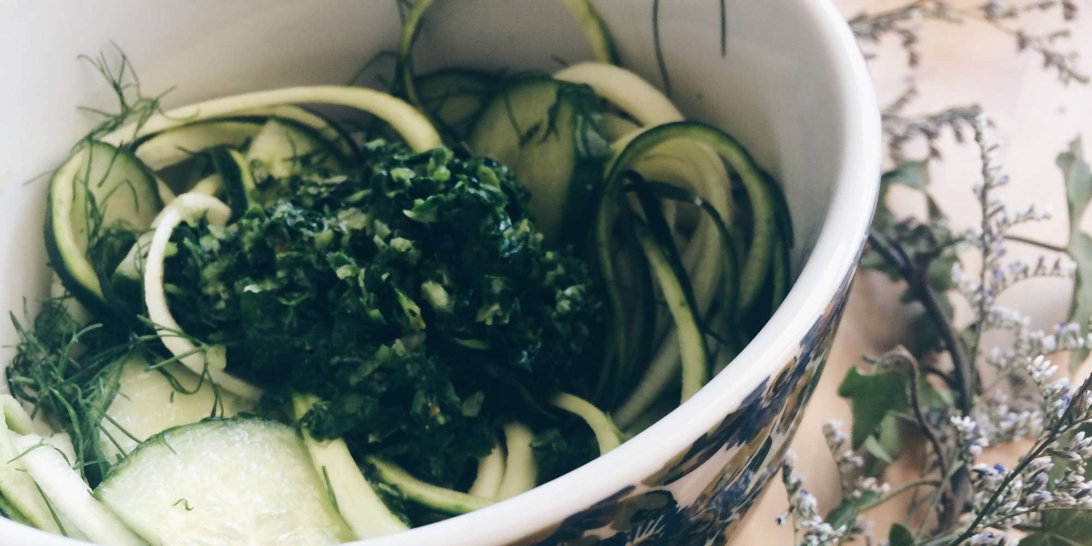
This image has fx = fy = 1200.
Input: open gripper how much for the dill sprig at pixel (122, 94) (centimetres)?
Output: 2.0 cm
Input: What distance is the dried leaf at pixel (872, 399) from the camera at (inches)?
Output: 9.7 in
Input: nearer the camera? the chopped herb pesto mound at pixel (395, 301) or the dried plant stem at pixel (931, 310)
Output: the chopped herb pesto mound
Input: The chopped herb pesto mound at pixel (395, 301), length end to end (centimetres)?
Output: 8.0 cm
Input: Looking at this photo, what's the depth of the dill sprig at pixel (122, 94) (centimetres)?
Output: 25.3 cm
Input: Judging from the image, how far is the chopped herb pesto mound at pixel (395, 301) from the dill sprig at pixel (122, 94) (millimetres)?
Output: 84 mm
